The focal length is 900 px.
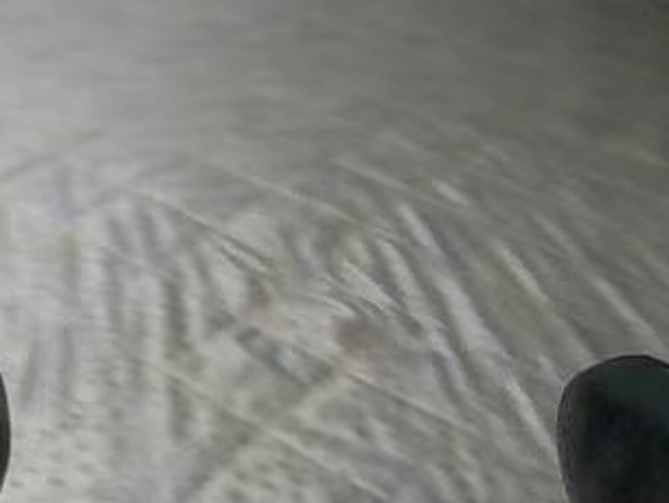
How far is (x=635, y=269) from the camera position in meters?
0.85

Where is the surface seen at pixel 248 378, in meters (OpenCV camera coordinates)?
(-0.061, 0.092, 0.639)

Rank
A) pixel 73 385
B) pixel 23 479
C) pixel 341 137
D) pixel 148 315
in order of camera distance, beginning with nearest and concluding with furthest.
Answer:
1. pixel 23 479
2. pixel 73 385
3. pixel 148 315
4. pixel 341 137

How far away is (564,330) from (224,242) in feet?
0.96

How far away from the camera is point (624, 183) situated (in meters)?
1.00

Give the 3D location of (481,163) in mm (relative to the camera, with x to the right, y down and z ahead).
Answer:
(152, -90, 986)

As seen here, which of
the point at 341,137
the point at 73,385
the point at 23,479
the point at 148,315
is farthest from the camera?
the point at 341,137

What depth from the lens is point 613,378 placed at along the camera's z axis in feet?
0.32

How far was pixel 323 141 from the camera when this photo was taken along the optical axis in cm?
97.3

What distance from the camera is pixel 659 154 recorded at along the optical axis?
1081mm

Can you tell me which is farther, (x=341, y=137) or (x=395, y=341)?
(x=341, y=137)

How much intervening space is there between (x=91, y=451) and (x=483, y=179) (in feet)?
1.78

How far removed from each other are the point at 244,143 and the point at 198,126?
58 millimetres

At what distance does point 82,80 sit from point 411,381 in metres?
0.56

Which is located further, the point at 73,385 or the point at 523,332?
the point at 523,332

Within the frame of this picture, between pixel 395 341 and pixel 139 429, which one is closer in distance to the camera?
pixel 139 429

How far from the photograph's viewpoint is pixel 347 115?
1.04m

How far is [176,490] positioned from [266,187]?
1.293ft

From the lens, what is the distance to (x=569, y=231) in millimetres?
896

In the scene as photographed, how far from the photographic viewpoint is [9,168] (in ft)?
2.72

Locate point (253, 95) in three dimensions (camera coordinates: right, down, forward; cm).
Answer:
(-9.4, -17.6, 104.5)

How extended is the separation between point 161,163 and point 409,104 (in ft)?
1.11

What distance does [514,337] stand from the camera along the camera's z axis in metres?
0.73
